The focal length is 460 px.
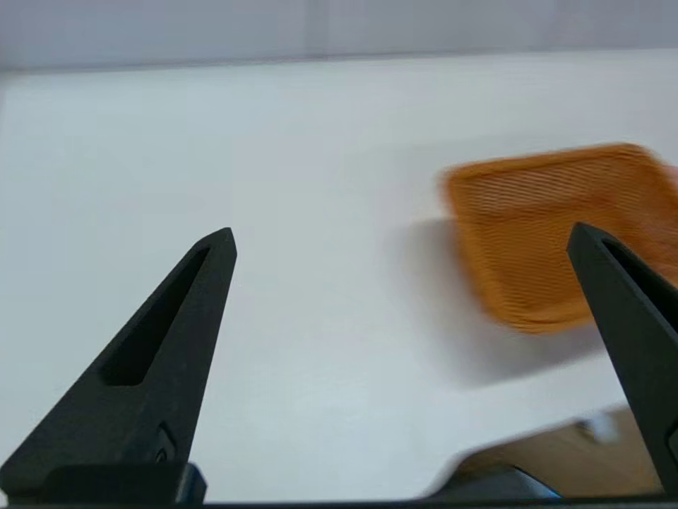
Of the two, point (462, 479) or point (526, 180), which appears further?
point (526, 180)

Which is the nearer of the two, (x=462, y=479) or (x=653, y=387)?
(x=653, y=387)

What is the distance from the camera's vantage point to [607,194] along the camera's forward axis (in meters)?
0.554

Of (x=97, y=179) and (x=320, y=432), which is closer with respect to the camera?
(x=320, y=432)

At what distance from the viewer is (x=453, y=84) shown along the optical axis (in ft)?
2.274

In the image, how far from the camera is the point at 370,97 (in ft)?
2.158

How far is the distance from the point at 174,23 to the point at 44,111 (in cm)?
19.3

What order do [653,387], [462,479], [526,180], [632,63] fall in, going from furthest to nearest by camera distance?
[632,63]
[526,180]
[462,479]
[653,387]

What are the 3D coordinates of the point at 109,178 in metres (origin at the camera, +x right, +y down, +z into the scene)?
(-0.262, -0.087, 0.544)

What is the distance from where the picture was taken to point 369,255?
0.517m

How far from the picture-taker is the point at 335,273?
0.501 metres

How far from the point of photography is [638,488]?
1.311ft

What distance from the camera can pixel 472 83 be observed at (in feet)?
2.290

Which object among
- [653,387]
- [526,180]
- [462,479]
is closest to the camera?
[653,387]

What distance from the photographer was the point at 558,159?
1.633ft

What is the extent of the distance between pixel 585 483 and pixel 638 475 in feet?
0.189

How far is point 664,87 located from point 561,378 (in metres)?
0.611

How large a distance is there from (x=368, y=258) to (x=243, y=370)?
0.180 m

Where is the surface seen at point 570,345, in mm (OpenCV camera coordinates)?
(253, 99, 476)

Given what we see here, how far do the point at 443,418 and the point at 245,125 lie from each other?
43.3 cm

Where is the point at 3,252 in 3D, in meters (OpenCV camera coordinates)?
(-0.337, -0.002, 0.484)

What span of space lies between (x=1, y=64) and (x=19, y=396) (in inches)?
17.24

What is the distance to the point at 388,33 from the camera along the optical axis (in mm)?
675
